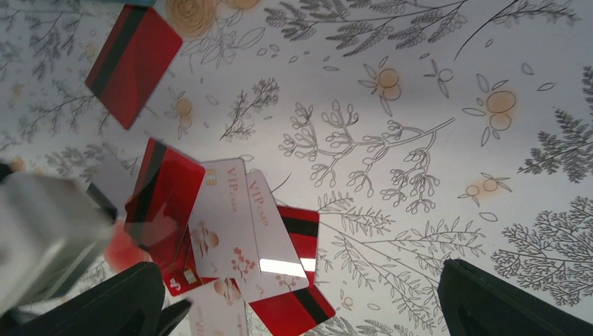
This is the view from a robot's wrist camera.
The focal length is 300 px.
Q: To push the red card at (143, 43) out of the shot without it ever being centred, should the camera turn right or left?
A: right
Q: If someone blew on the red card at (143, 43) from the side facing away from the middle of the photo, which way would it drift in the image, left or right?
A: right
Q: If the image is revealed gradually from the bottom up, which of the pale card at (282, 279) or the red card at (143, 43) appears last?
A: the red card
